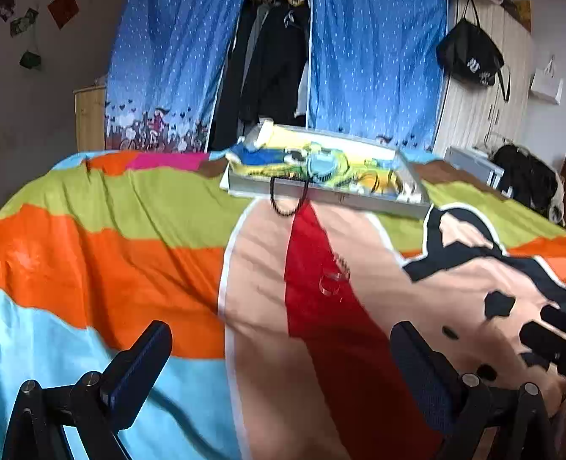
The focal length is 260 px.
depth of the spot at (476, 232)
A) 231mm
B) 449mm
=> B
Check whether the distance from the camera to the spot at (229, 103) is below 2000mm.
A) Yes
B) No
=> A
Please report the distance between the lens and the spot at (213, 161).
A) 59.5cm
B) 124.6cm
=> A
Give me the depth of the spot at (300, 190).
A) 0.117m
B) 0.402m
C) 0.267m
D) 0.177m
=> B
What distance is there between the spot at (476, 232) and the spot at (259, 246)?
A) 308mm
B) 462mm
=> B
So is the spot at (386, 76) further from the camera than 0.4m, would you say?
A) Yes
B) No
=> A
